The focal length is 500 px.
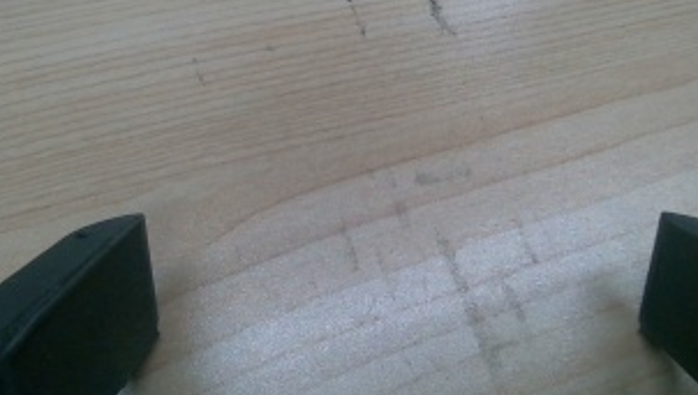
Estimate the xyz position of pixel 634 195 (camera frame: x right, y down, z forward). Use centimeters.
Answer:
(6.3, 0.0, 11.0)

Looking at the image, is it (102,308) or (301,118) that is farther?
(301,118)

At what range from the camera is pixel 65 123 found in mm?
118

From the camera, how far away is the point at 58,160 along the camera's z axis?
114mm

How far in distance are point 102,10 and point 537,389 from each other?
0.139m

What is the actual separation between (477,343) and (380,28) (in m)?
0.082

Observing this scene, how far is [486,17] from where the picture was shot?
0.133m

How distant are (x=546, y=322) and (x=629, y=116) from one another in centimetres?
5.6

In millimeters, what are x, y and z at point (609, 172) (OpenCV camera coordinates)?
(58, -6, 112)

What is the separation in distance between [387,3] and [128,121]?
7.3 centimetres

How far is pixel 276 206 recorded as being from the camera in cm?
10.9

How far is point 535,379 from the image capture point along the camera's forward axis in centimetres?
9.3

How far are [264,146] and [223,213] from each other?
19 millimetres

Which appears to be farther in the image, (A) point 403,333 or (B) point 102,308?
(A) point 403,333

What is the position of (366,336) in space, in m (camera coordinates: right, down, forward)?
(0.003, 0.027, 0.096)

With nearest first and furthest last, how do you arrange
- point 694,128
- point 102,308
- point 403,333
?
1. point 102,308
2. point 403,333
3. point 694,128

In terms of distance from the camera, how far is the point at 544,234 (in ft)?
0.347

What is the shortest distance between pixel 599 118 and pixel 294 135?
0.072 m

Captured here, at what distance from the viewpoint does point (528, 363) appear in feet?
0.309

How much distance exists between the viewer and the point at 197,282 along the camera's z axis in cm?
10.1

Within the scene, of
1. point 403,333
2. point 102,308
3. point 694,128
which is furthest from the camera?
point 694,128

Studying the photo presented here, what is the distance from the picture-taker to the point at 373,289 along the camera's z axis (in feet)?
0.329

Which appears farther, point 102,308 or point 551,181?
point 551,181
